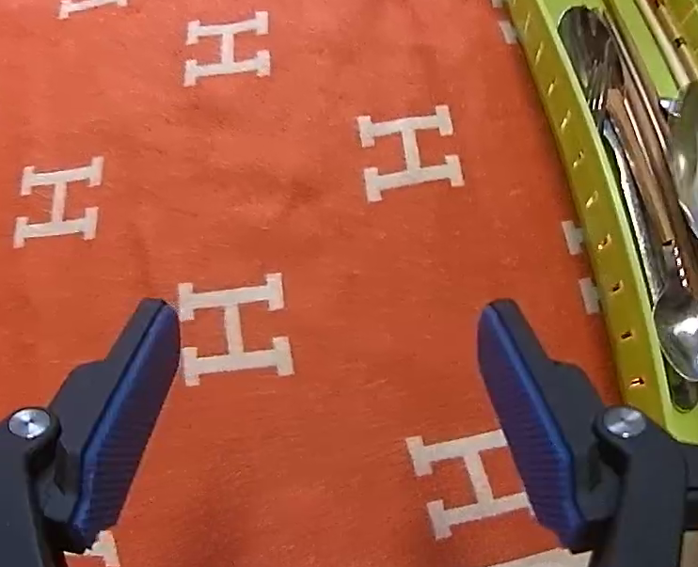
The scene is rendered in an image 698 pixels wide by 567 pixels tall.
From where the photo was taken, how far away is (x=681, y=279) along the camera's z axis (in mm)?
236

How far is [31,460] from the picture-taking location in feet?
0.237

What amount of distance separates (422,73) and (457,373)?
0.150 metres

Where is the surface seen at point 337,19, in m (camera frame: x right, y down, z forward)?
(-0.006, -0.142, 0.290)

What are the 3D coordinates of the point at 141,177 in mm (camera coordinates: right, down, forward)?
(-100, -49, 264)

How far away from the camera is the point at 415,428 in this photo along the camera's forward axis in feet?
0.759

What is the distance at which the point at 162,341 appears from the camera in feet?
0.366

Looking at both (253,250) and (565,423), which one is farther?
(253,250)

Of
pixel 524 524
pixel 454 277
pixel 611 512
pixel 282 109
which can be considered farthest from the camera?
pixel 282 109

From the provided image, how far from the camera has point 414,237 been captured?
25.5 centimetres

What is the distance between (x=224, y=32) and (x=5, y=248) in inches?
6.51

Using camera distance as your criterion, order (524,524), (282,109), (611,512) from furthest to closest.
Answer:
(282,109)
(524,524)
(611,512)

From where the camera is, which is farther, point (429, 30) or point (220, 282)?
point (429, 30)

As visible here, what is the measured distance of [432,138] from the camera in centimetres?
26.9

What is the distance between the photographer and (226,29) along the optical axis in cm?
28.9

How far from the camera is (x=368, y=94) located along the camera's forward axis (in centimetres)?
27.6

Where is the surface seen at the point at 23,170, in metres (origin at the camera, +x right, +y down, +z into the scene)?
(-0.170, -0.052, 0.265)

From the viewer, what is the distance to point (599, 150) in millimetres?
214

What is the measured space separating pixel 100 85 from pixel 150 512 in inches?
8.60

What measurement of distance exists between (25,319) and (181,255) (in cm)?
8.3

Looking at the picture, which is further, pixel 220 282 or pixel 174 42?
pixel 174 42

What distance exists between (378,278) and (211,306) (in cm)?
7.3

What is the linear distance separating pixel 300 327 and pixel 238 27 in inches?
6.62
